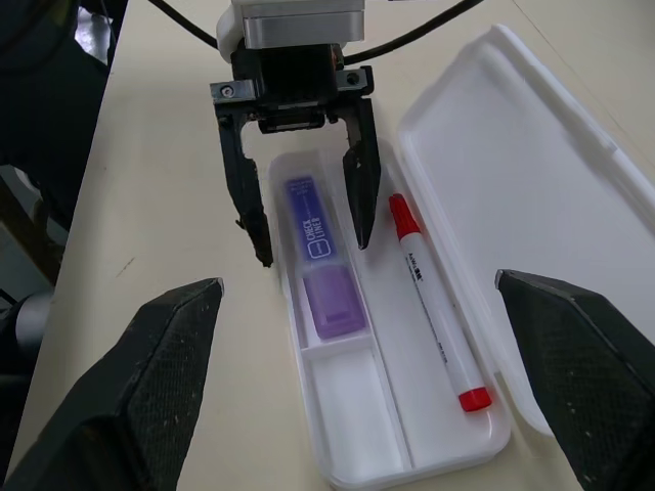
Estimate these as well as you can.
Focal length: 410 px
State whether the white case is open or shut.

Open

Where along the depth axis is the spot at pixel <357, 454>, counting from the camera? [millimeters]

184

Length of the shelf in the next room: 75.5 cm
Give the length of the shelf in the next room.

75.5 cm

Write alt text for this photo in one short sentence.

A black gripper hovers over a white pencil case holding a purple highlighter and a red-capped marker.

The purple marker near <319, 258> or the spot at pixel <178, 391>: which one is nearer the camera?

spot at pixel <178, 391>

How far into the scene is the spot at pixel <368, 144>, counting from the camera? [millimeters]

206

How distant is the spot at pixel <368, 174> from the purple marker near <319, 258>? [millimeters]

53

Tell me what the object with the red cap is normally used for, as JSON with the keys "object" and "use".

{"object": "marker", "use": "writing or drawing"}

